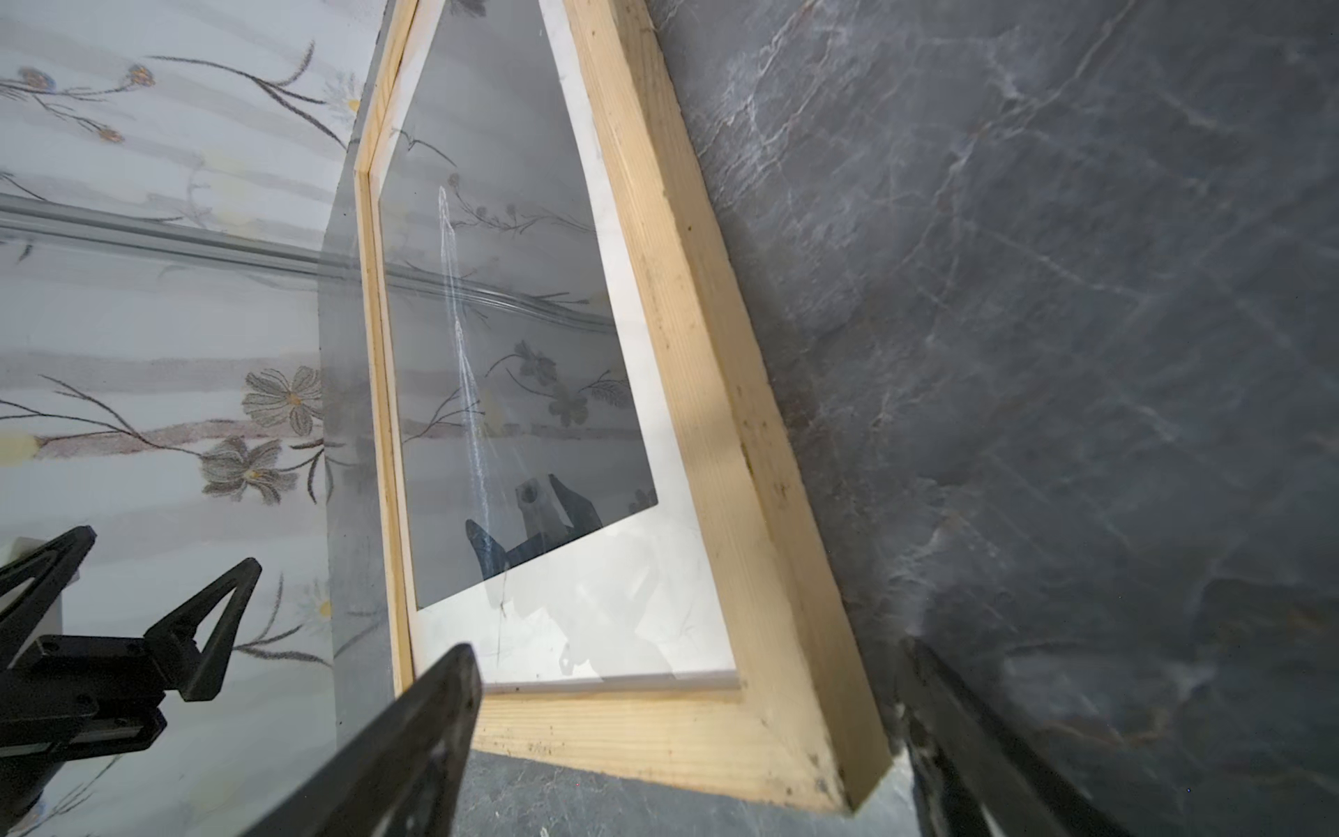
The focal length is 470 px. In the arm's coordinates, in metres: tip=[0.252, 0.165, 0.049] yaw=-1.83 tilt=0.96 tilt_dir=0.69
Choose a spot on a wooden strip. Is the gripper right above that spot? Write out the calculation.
Wooden strip: at (802, 672)
Going straight down, the gripper lands at: (750, 638)
Error right in the image ~ 0.013 m
Error up in the image ~ -0.003 m
Image right, in the arm's axes = (cos(yaw), sin(yaw)) = (cos(-1.83), sin(-1.83)) = (-0.256, -0.967)
Image up, in the arm's axes = (-sin(yaw), cos(yaw)) = (0.967, -0.256)
Move = error right * image right + error up * image up = 0.013 * (-0.256, -0.967) + (-0.003) * (0.967, -0.256) = (-0.006, -0.012) m
New position = tip + move = (0.252, 0.165) + (-0.006, -0.012) = (0.246, 0.153) m
Length of the move = sqrt((-0.006)**2 + (-0.012)**2) = 0.013 m
Lined up (within 0.02 m)? 0.013 < 0.02, so yes
